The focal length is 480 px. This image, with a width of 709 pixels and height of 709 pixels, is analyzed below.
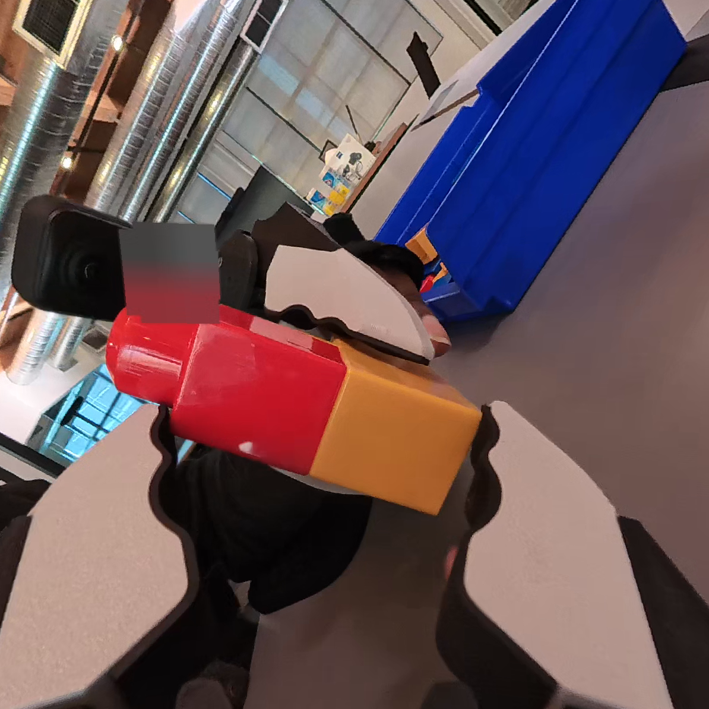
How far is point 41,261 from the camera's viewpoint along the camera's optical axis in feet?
0.617

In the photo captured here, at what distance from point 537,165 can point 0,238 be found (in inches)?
166.92

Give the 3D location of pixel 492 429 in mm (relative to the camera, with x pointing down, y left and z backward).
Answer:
(20, -33, -115)

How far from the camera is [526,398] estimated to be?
312 millimetres

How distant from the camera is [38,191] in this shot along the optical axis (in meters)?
3.672

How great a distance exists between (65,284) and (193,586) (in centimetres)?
17.1

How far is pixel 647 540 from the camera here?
0.266ft

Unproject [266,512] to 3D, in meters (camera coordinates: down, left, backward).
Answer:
(0.140, 0.076, -0.388)

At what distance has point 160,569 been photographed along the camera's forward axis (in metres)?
0.069

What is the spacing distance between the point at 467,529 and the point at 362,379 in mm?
193

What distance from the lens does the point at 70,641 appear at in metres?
0.057

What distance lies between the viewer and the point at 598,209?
1.325 feet

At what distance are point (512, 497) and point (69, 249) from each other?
190mm

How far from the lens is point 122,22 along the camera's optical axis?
4.556 meters

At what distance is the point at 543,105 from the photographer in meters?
0.408

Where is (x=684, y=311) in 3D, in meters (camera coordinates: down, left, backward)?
(-0.016, -0.162, -0.255)
